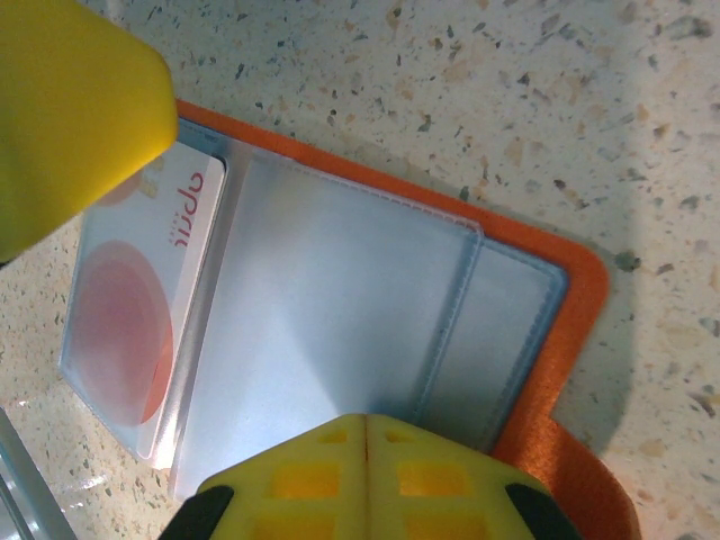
Q: Q: distance between the point at column 226, row 500 and the red circle @ column 136, row 293?
A: As the crow flies, the point at column 226, row 500 to the red circle @ column 136, row 293 is 8.2 cm.
Q: How far is it from the point at column 367, row 305 over to the point at column 100, row 473?
A: The direct distance between the point at column 367, row 305 and the point at column 100, row 473 works out to 13.9 cm.
Q: Can you estimate how far the point at column 304, row 424 is from the point at column 257, row 290?
A: The point at column 257, row 290 and the point at column 304, row 424 sit about 3.3 cm from each other.
Q: Based on this photo, what's the distance between the point at column 684, row 512 and the point at column 648, row 68?
A: The distance separating the point at column 684, row 512 and the point at column 648, row 68 is roughly 7.1 cm.
Q: depth from camera for the red circle @ column 136, row 293
A: From the viewpoint of this photo, the red circle @ column 136, row 293 is 12.4 cm away.
